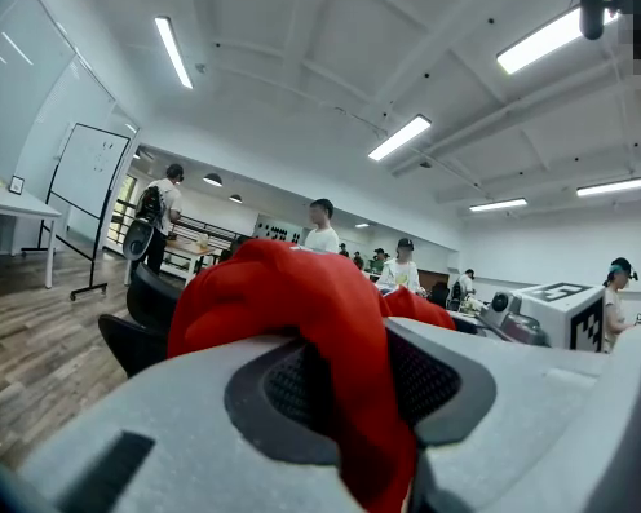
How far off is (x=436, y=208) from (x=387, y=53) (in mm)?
4200

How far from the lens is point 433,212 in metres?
4.73

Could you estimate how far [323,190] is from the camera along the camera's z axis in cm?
399.5

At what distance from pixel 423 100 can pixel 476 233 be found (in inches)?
172.81

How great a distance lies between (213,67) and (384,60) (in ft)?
10.17

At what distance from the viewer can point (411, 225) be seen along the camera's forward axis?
4.60 m

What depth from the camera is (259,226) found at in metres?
6.36

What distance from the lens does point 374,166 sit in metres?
4.19

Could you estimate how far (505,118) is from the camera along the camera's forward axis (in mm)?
1534

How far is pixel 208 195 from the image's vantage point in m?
6.52

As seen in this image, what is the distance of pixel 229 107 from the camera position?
331.6cm

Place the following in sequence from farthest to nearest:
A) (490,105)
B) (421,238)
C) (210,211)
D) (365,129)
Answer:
(210,211), (421,238), (365,129), (490,105)

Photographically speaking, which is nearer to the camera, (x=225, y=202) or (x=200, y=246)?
(x=200, y=246)

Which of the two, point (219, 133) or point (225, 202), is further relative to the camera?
point (225, 202)

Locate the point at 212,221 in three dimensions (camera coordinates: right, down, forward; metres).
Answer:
(-3.839, -1.123, 6.593)

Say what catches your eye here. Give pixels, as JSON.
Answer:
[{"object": "red cloth", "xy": [330, 350]}]

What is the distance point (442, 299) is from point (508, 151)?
4.20 metres

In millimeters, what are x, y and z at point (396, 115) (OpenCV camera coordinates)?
(1232, -2407, 2623)
